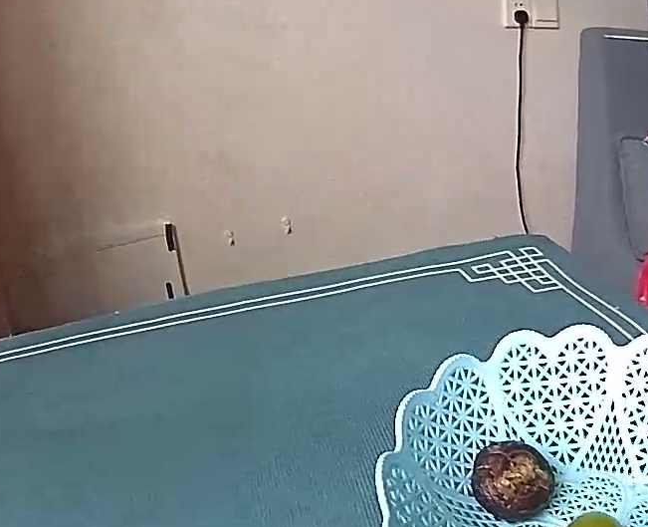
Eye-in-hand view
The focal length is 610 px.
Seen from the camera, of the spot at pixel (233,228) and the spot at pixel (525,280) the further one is the spot at pixel (233,228).
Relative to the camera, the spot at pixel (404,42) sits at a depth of 142 cm.
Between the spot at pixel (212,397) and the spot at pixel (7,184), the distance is 112 cm.
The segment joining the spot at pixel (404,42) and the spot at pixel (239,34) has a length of 39 cm.
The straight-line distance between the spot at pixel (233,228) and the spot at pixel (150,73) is 42 cm.
